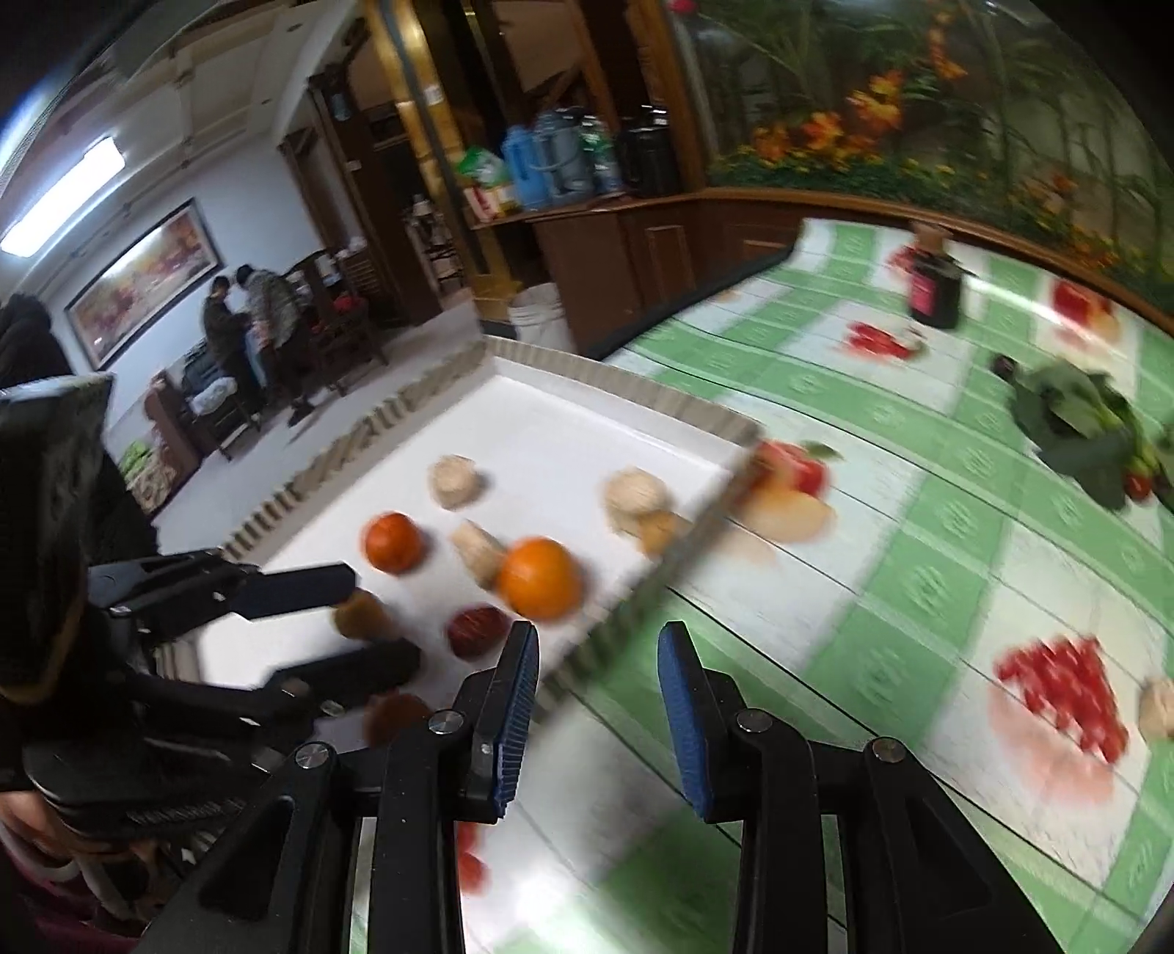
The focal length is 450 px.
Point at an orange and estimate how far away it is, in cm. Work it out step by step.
Location: (540, 581)
Edges: (517, 543), (562, 616)
Apparent size = √((562 − 517)² + (616 − 543)²) = 86 px
Physical size ≈ 3.5 cm
Distance from the camera = focal length × physical size ÷ apparent size = 450 × 3.5 ÷ 86 = 18.3 cm
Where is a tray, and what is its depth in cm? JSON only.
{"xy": [548, 425], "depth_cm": 28.1}
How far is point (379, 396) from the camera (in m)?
2.378
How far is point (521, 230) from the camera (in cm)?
166.2
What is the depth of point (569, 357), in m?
0.266
